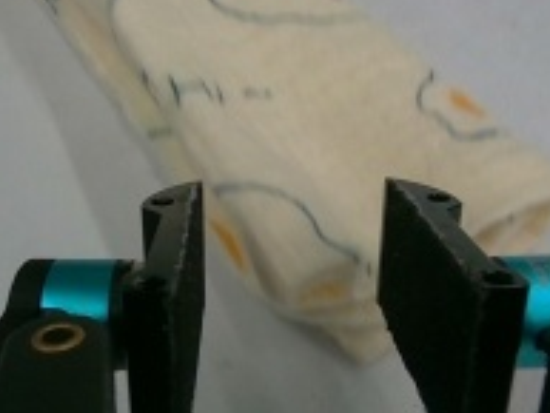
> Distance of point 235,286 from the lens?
14.7 centimetres from the camera.
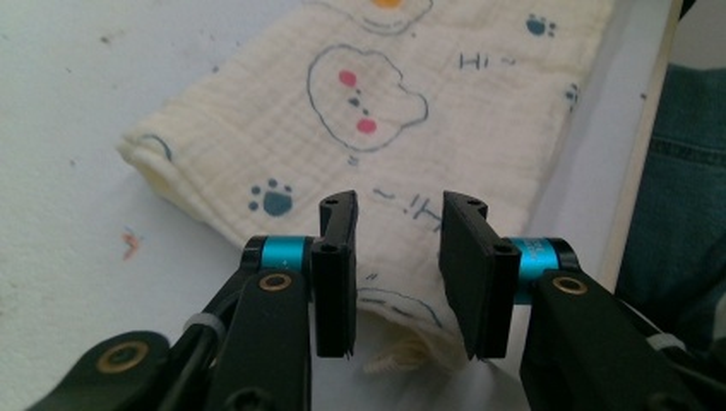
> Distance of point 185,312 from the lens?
12.1 centimetres from the camera.
